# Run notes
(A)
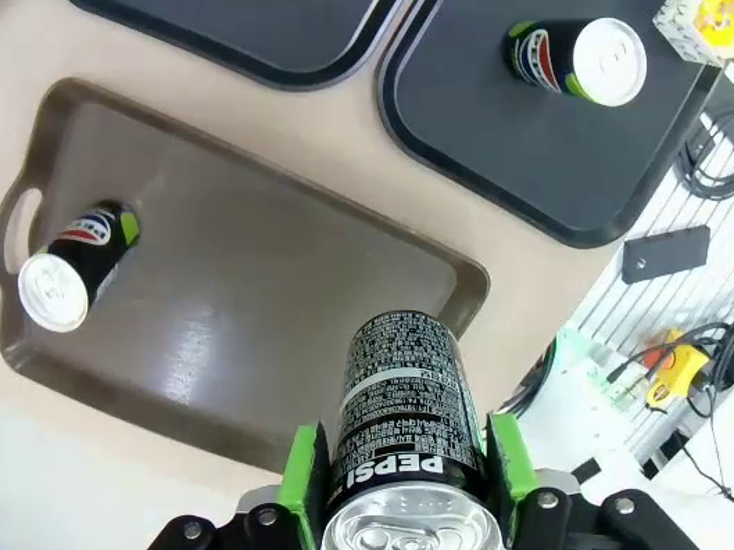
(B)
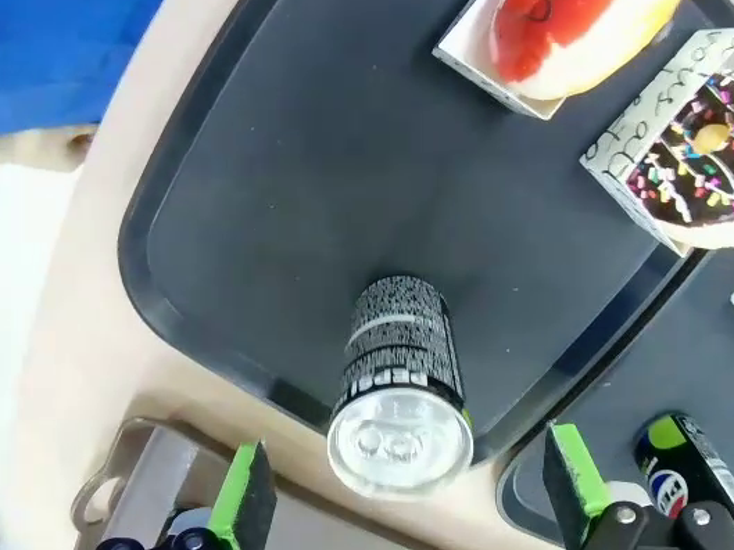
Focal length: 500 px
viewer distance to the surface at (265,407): 12.0 in.
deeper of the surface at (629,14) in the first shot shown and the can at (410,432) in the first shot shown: The surface at (629,14) in the first shot shown.
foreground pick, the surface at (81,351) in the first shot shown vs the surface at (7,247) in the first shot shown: The surface at (7,247) in the first shot shown.
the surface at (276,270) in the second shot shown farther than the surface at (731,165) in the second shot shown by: 4.5 in.
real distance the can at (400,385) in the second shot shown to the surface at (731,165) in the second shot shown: 5.9 in.
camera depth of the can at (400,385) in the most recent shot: 6.3 in.
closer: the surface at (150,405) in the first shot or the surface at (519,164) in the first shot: The surface at (519,164) in the first shot.
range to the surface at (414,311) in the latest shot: 8.3 in.
